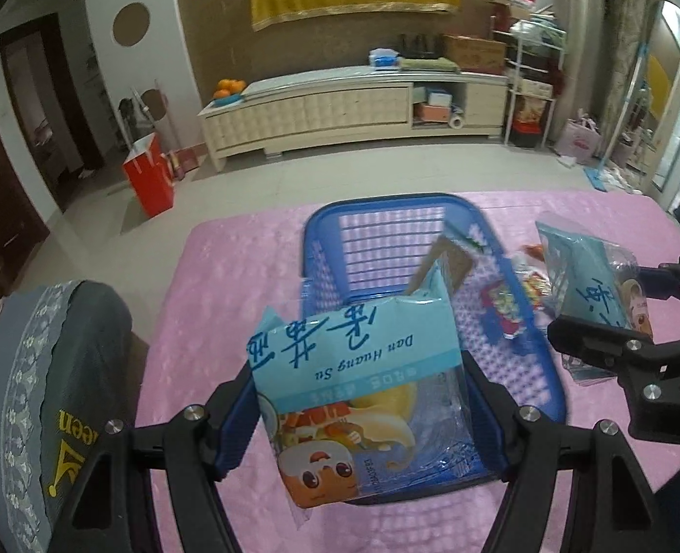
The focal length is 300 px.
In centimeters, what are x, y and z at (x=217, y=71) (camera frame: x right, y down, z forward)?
(-78.1, -124.5, 140.2)

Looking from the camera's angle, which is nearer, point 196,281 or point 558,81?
point 196,281

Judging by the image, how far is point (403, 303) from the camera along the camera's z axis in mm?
98

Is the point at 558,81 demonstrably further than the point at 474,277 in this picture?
Yes

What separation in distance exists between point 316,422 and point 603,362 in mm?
111

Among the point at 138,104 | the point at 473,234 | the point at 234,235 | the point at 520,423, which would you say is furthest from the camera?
the point at 138,104

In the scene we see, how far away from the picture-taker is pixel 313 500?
0.080 metres

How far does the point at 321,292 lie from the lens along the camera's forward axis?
0.883 feet

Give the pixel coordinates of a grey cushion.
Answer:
(39, 385)

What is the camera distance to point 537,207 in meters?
0.453

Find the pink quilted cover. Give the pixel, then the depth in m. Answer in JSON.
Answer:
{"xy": [238, 278], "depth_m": 0.419}

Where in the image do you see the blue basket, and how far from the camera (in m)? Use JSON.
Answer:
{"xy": [394, 219], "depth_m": 0.307}

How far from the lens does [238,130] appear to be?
1394 mm

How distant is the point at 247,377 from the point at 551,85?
1932 mm

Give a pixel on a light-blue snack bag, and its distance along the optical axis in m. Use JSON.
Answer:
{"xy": [355, 380], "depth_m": 0.090}

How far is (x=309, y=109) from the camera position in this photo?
4.414 ft

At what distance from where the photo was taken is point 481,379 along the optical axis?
0.085 m

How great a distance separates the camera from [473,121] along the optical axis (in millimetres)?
1422

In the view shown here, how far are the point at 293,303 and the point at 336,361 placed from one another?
29.6cm

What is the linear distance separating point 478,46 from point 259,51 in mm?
1238

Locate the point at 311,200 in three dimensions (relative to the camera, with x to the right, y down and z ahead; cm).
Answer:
(-12.2, -32.2, 124.8)
